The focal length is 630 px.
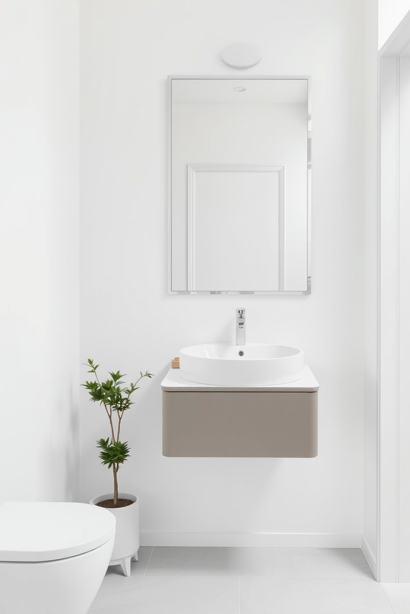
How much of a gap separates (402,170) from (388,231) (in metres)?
0.24

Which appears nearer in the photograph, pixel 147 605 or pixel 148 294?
pixel 147 605

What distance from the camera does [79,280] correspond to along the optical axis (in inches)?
111

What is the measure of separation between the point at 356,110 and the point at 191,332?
47.9 inches

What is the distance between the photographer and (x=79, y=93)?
9.08 ft

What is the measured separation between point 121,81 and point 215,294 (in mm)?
1027

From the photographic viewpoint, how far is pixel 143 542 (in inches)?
113

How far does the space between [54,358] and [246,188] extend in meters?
1.09

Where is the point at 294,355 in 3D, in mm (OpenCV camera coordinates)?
(345, 188, 2442)

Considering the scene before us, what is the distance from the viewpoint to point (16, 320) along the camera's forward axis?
6.94ft

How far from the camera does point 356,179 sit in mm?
2746

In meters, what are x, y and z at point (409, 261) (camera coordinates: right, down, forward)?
(0.79, -0.18, 2.43)

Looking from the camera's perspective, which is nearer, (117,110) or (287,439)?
(287,439)

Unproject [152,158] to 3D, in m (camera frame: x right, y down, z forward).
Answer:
(-0.23, -0.66, 2.78)

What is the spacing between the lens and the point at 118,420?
2.71 meters

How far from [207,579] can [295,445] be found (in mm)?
674

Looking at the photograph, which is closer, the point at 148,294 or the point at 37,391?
the point at 37,391

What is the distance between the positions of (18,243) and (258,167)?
1.13 metres

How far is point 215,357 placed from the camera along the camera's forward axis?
8.99ft

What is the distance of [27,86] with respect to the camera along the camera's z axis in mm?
2177

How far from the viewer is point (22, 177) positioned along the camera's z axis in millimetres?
2146
